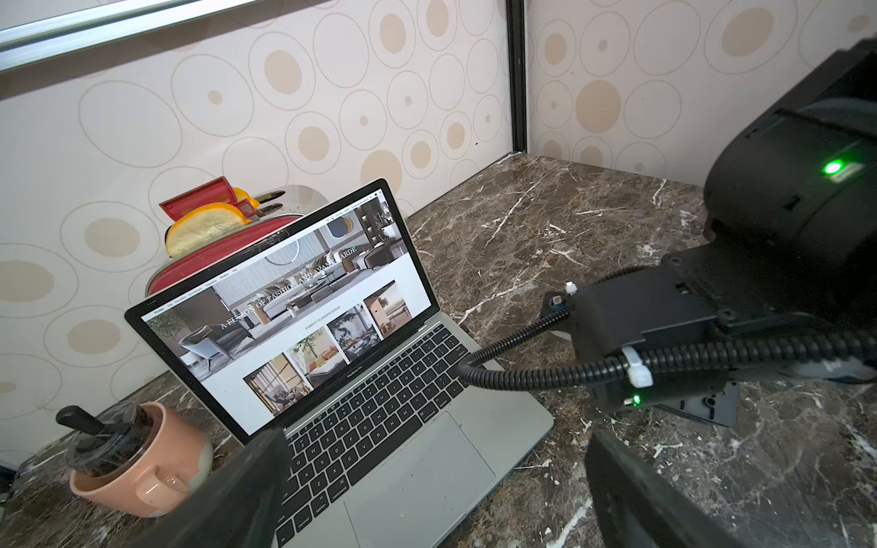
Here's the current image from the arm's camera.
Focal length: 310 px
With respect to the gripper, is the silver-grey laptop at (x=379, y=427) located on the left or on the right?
left
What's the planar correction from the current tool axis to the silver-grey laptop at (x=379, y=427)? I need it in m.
left by 0.065 / down by 0.226
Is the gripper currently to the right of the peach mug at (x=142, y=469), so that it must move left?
Yes.
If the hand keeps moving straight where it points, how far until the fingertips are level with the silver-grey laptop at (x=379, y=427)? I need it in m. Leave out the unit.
0.184
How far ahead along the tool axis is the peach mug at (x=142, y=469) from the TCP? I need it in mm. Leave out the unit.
124
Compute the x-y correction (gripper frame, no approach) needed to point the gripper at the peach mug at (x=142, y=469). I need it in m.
left by 0.286 / down by 0.206
